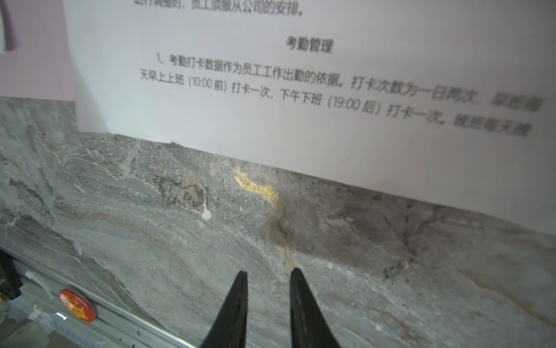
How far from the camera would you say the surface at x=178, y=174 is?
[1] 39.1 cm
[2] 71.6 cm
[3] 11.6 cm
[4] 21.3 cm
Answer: 3
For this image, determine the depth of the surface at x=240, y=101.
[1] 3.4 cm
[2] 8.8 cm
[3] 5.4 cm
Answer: 2
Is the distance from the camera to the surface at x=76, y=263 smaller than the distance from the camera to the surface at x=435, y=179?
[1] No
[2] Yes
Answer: 1
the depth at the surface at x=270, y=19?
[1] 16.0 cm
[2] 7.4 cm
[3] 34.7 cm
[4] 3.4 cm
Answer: 2
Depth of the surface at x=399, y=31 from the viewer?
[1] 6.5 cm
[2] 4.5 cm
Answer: 1
